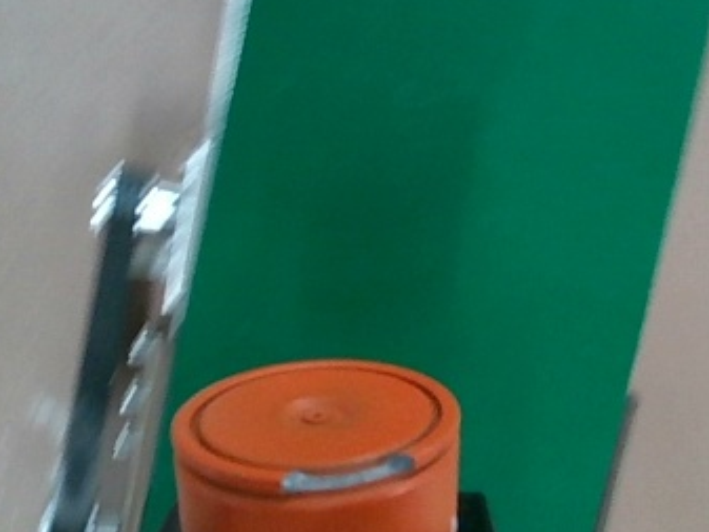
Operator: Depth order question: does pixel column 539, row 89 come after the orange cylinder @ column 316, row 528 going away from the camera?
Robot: yes
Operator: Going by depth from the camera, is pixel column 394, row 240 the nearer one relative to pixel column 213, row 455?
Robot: no
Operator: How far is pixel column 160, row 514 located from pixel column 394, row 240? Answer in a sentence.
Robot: In the real scene, pixel column 160, row 514 and pixel column 394, row 240 are separated by 0.105m, point to point.
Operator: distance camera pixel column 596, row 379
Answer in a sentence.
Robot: Pixel column 596, row 379 is at a depth of 0.266m.
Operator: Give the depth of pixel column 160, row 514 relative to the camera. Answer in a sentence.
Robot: The depth of pixel column 160, row 514 is 0.244m.
